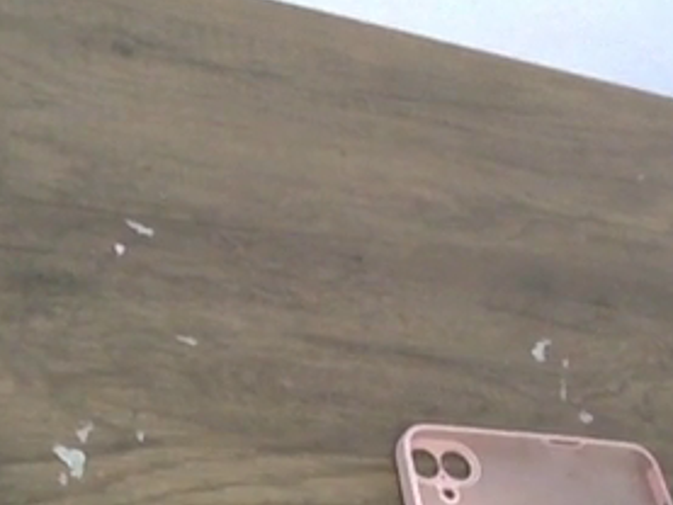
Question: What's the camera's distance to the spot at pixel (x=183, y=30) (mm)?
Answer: 610 millimetres

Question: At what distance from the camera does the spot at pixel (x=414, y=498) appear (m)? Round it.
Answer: 0.43 metres

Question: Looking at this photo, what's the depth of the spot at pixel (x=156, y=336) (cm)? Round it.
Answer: 44 centimetres

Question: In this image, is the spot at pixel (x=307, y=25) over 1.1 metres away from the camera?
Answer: No

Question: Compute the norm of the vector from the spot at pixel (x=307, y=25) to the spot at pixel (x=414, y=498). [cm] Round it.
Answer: 37 centimetres

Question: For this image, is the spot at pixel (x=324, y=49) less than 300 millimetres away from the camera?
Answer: No

